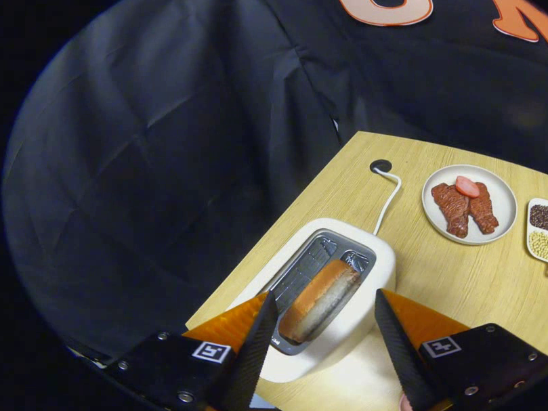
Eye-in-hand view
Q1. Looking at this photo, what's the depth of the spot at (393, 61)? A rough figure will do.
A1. Roughly 0.44 meters.

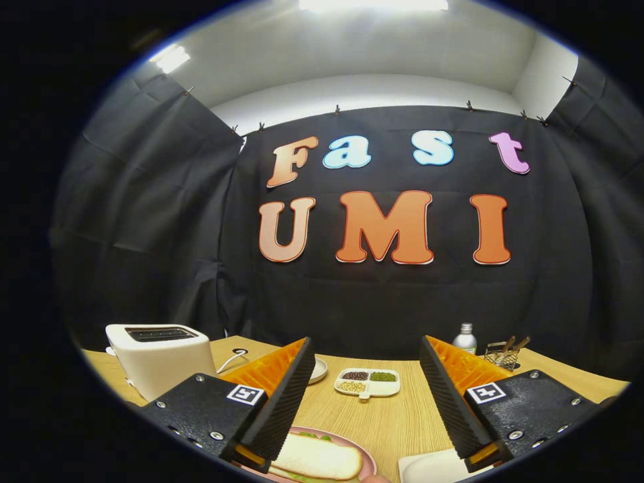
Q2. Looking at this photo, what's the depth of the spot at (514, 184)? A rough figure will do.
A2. Roughly 0.65 meters.

